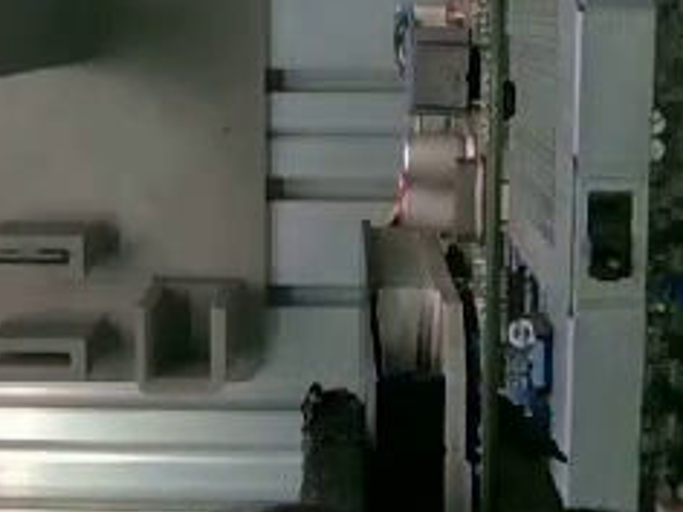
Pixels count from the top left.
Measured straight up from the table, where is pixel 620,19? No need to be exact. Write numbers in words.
seventeen centimetres

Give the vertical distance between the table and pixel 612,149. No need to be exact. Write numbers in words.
seventeen centimetres

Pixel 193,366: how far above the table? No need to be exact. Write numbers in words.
three centimetres

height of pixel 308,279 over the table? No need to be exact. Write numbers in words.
zero centimetres

